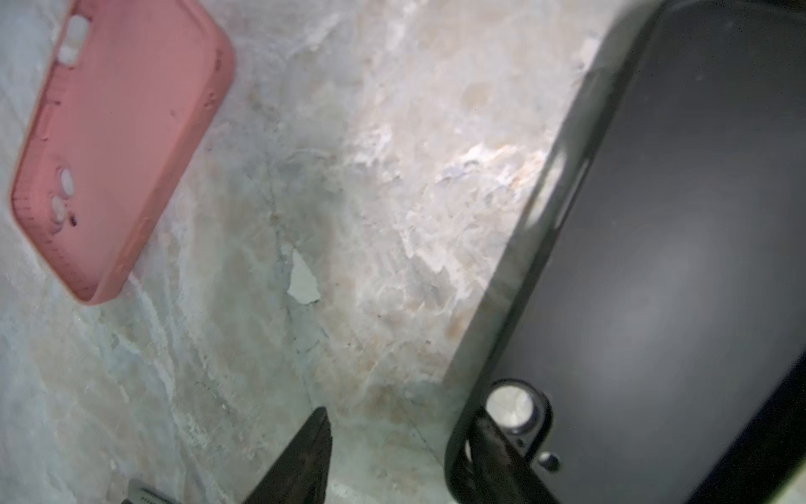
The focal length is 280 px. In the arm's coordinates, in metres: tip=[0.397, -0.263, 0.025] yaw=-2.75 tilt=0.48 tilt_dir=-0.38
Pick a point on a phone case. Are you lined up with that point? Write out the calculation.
Phone case: pixel (653, 261)
Where the gripper would land: (407, 396)
Gap right in the image ≈ 0.070 m
Gap up in the image ≈ 0.052 m
Image right, in the arm's axes = (cos(yaw), sin(yaw)) = (cos(-2.75), sin(-2.75)) = (-0.924, -0.382)
Image up, in the arm's axes = (-sin(yaw), cos(yaw)) = (0.382, -0.924)
Move = gap right × image right + gap up × image up = 0.070 × (-0.924, -0.382) + 0.052 × (0.382, -0.924) = (-0.045, -0.075) m
New position = tip + move = (0.397, -0.263) + (-0.045, -0.075) = (0.352, -0.338) m
Distance to move = √((-0.045)² + (-0.075)²) = 0.087 m
Lined up (within 0.02 m)? 0.087 ≥ 0.02, so no
